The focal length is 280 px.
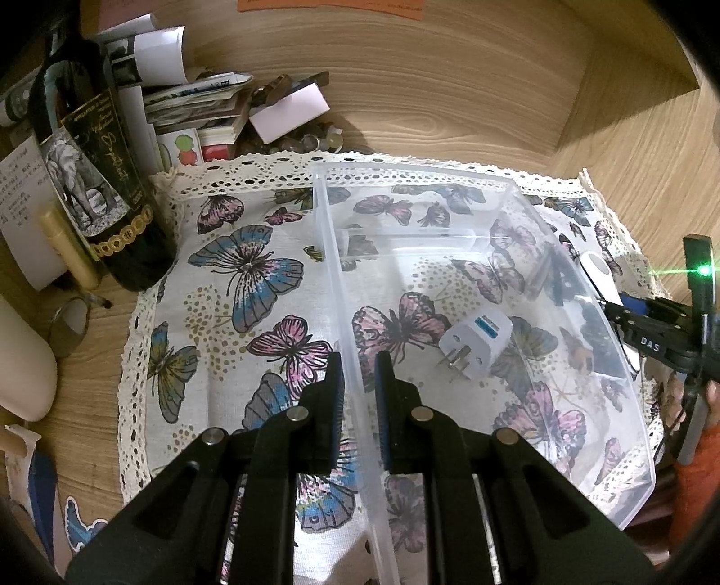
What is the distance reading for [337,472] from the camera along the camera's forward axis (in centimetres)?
12.3

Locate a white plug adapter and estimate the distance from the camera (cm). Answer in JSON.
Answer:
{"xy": [475, 344], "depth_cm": 16.1}

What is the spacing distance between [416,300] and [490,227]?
0.105 meters

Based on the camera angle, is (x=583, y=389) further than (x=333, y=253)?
Yes

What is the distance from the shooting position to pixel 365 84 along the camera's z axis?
0.867 ft

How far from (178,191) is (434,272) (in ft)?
0.776

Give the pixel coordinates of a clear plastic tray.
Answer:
(342, 252)

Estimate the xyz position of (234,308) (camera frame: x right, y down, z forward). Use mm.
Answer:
(-87, 12, 177)

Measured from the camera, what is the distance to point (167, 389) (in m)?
0.136

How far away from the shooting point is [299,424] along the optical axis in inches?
2.85

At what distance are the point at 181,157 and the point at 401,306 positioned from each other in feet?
0.727

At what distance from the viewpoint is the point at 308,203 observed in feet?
0.810

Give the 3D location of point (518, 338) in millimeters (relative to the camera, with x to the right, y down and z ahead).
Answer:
(125, 37, 189)

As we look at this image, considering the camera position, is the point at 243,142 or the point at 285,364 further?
the point at 243,142

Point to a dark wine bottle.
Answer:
(90, 180)

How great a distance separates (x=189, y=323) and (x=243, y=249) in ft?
0.242

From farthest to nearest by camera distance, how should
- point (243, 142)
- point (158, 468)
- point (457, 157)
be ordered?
1. point (457, 157)
2. point (243, 142)
3. point (158, 468)

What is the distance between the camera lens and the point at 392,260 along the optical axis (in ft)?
0.727

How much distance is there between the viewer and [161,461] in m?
0.108

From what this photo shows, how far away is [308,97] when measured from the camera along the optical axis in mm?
210
